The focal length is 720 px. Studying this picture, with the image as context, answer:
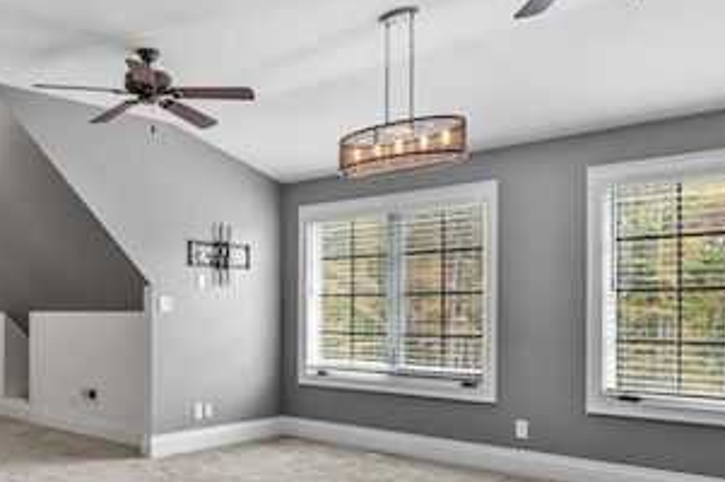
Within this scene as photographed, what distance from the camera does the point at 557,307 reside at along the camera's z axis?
528 centimetres

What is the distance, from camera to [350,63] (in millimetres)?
4680

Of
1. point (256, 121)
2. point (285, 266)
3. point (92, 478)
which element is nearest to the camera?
point (92, 478)

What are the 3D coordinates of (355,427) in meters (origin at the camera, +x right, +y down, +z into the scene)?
(-0.09, 1.62, 6.13)

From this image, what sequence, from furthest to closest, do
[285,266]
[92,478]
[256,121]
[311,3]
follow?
[285,266], [256,121], [92,478], [311,3]

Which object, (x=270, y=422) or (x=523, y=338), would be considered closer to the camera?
(x=523, y=338)

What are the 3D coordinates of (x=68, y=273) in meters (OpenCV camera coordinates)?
(-2.64, 0.29, 6.12)

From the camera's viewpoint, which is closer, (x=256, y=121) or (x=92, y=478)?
(x=92, y=478)

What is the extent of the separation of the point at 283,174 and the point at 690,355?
3.57 meters

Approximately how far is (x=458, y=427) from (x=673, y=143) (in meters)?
2.45

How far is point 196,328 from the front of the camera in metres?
5.89

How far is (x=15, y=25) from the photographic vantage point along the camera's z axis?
3792 millimetres

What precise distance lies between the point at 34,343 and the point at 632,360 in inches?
218

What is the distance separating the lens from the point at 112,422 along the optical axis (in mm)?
6081

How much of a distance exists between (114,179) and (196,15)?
2040 mm

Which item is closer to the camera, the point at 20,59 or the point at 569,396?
the point at 20,59

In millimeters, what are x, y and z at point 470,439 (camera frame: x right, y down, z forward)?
(795, 1525, 5525)

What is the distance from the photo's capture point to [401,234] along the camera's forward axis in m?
6.21

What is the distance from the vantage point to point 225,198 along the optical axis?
6.27 metres

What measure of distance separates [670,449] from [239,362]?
3.39 m

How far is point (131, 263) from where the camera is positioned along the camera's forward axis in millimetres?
5494

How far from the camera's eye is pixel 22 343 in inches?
303

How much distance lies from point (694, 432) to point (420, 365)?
2041mm
